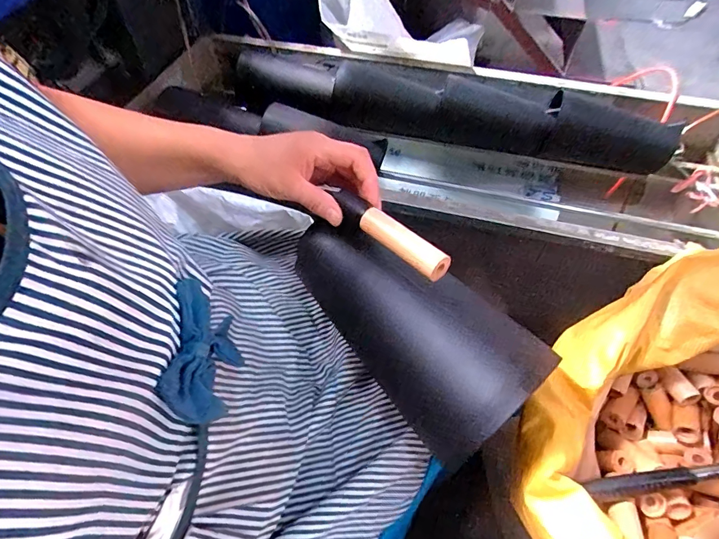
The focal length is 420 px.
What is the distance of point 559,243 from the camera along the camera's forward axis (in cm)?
68.0

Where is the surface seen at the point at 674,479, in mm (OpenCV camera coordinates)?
(276, 184, 366)

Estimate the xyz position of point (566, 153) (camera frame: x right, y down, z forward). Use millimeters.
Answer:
(453, -255, 917)

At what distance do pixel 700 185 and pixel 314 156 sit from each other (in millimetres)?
853

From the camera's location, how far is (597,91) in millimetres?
930

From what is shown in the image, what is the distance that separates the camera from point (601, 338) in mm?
402

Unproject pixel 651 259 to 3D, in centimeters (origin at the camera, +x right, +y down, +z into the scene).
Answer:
(44.9, -1.5, 64.5)

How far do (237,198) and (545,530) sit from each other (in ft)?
2.303

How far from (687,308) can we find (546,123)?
63.8 centimetres

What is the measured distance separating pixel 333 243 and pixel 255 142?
0.116m

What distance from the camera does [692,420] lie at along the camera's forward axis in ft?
1.442

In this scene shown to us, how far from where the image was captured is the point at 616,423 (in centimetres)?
43.5

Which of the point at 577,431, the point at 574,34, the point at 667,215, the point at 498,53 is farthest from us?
the point at 498,53

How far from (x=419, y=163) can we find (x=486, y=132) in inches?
9.18

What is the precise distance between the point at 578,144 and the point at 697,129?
21.4 cm

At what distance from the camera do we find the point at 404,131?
3.371 feet

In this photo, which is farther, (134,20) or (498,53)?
(498,53)

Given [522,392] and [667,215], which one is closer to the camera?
[522,392]

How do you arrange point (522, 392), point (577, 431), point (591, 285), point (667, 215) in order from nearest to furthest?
point (522, 392)
point (577, 431)
point (591, 285)
point (667, 215)

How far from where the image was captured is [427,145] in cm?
103.4

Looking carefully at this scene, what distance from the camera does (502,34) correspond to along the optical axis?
2341mm

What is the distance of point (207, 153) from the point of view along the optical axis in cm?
38.2

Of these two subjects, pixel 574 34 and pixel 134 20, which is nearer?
pixel 134 20
